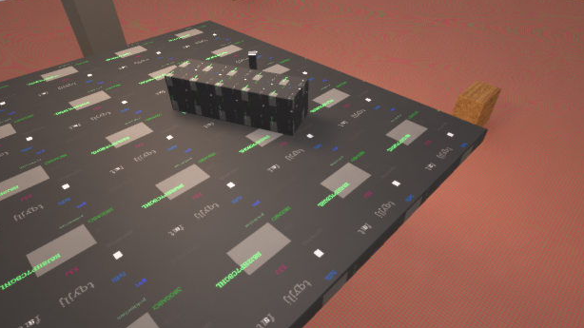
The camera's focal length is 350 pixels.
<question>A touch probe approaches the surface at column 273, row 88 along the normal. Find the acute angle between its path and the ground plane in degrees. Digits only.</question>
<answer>90</answer>
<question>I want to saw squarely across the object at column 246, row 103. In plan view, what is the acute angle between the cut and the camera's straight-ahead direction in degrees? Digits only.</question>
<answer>21</answer>
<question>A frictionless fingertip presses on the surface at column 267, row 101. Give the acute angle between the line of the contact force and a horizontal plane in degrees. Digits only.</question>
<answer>0</answer>
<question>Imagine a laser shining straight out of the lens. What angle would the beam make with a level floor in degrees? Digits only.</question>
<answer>40</answer>
